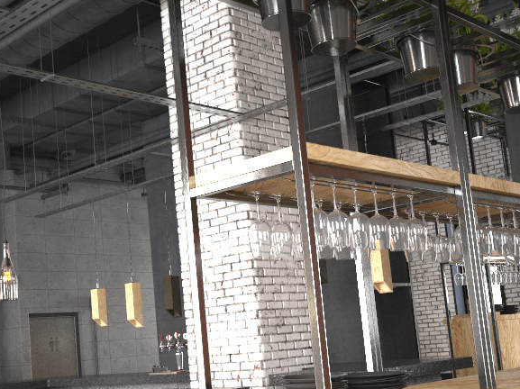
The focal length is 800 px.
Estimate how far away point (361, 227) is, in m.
3.747
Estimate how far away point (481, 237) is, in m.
4.562
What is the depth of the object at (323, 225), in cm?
359.5
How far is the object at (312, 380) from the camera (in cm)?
314.9
